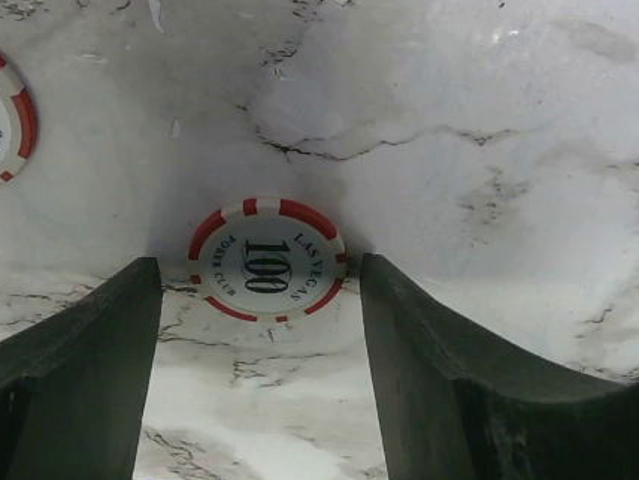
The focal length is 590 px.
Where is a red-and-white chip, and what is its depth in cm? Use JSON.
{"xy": [266, 256], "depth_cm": 14.9}
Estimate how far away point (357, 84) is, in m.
0.123
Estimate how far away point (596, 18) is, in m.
0.115
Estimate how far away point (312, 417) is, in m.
0.191
